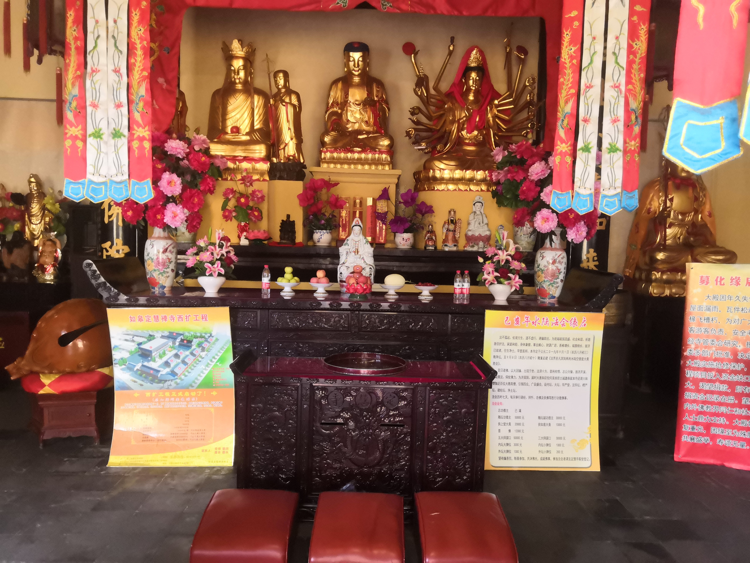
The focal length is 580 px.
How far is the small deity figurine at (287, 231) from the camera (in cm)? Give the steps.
Edges: (287, 213), (287, 244)
Physical span ≈ 28.1 cm
Span in the image = 244 - 213 = 31 px
Depth = focal length × physical span / span in the image = 580 × 28.1 / 31 = 525.7 cm
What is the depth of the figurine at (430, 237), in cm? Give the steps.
Edges: (430, 224), (430, 250)
Physical span ≈ 23.9 cm
Span in the image = 250 - 224 = 26 px
Depth = focal length × physical span / span in the image = 580 × 23.9 / 26 = 533.2 cm
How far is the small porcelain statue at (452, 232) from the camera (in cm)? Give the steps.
Edges: (454, 209), (448, 250)
Physical span ≈ 37.9 cm
Span in the image = √((454 - 448)² + (250 - 209)²) = 41 px
Depth = focal length × physical span / span in the image = 580 × 37.9 / 41 = 536.1 cm
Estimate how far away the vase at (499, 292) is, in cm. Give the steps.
Edges: (488, 289), (512, 289)
Physical span ≈ 18.9 cm
Span in the image = 512 - 488 = 24 px
Depth = focal length × physical span / span in the image = 580 × 18.9 / 24 = 456.8 cm
